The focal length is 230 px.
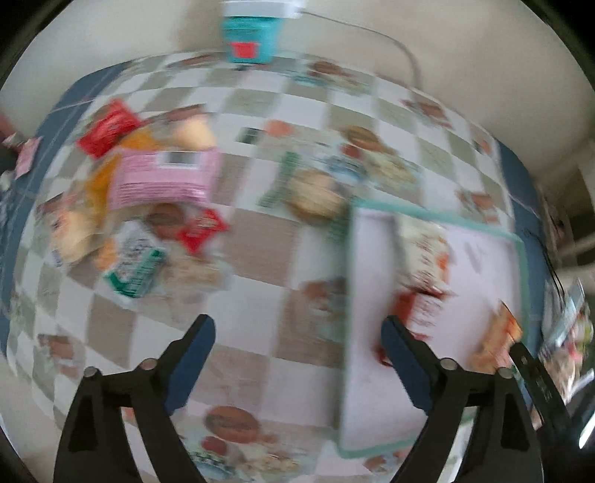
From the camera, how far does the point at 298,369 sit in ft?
0.579

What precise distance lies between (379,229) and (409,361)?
15.5cm

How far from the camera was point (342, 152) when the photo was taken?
23.4 centimetres

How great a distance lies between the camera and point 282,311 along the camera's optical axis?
18.8 centimetres

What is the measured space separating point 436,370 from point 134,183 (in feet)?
0.761

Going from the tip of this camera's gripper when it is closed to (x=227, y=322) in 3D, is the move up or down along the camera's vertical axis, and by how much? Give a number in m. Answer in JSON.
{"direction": "down", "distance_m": 0.022}

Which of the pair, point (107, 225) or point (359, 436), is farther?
point (107, 225)

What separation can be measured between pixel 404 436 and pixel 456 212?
27.2 centimetres

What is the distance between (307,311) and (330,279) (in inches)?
1.33

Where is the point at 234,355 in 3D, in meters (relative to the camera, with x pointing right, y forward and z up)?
(-0.052, 0.174, -0.084)

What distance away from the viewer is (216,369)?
6.62 inches

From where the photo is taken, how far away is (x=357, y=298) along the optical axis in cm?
19.4

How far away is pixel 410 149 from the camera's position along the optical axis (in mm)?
251

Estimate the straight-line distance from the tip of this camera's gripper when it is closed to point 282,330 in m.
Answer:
0.061

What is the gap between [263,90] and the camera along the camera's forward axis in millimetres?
250

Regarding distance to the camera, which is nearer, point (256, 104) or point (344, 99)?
point (256, 104)

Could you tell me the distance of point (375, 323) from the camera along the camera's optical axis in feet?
0.624

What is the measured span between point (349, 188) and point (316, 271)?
9.3cm

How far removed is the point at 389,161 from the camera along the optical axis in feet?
0.784

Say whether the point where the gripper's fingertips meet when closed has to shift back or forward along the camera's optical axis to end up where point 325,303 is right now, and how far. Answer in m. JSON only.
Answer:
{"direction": "forward", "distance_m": 0.062}

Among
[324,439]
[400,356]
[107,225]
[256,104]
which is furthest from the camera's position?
[256,104]

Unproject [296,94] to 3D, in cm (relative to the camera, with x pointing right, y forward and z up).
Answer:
(0.0, 25.3, 21.6)

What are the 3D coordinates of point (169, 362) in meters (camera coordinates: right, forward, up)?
(-0.046, 0.067, -0.039)

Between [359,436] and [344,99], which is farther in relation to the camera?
[344,99]

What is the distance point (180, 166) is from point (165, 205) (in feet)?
0.166

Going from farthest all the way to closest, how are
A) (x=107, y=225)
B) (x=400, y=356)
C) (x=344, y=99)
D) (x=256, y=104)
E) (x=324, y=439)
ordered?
(x=344, y=99)
(x=256, y=104)
(x=107, y=225)
(x=324, y=439)
(x=400, y=356)

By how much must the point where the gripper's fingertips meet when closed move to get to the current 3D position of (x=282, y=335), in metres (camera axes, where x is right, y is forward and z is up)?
(-0.011, 0.052, -0.032)
